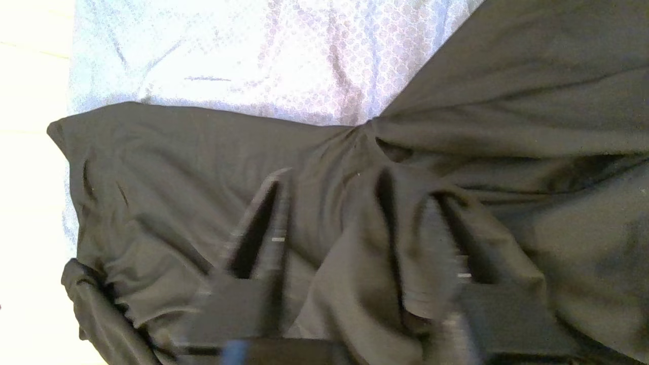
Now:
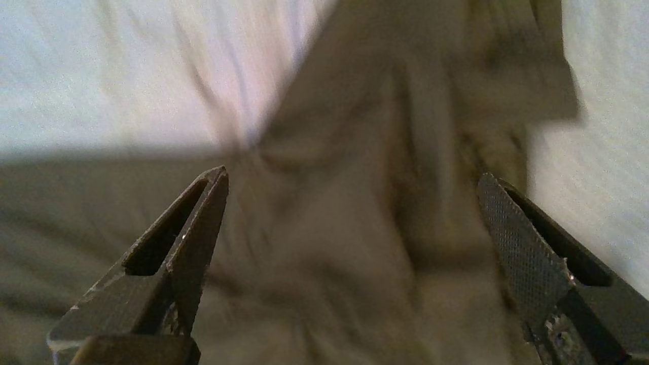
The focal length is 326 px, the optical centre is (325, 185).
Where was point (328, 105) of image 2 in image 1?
[459, 101]
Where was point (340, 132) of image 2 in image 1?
[466, 131]
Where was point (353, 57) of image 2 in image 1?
[499, 56]
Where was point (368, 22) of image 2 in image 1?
[526, 22]
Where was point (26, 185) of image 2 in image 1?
[180, 131]
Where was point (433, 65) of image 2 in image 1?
[598, 72]
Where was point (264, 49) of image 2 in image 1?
[405, 43]
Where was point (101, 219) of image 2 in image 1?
[224, 172]
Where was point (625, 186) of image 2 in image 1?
out of view
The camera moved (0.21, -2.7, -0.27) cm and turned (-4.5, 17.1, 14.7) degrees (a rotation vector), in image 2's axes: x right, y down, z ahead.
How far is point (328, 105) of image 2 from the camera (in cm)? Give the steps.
Match in image 1: (459, 101)
Lens distortion: small
Corrected for the turn = (459, 101) rotated by (4.5, -17.1, -14.7) degrees = (331, 61)
Disparity in y = 61 - 105 = -44 px
Pixels from centre = 61 - 185 = -124 px
Depth = (focal length × move down - pixels from centre × move ahead) / disparity = (326 × (-2.7) - (-124) × (-0.27)) / (-44) = (-880.2 - 33.48) / (-44) = -913.68 / (-44) = 20.8 cm
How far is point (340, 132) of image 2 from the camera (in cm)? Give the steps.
Match in image 1: (466, 131)
Lens distortion: small
Corrected for the turn = (466, 131) rotated by (4.5, -17.1, -14.7) degrees = (343, 89)
Disparity in y = 89 - 132 = -43 px
Pixels from centre = 89 - 185 = -96 px
Depth = (focal length × move down - pixels from centre × move ahead) / disparity = (326 × (-2.7) - (-96) × (-0.27)) / (-43) = (-880.2 - 25.92) / (-43) = -906.12 / (-43) = 21.1 cm
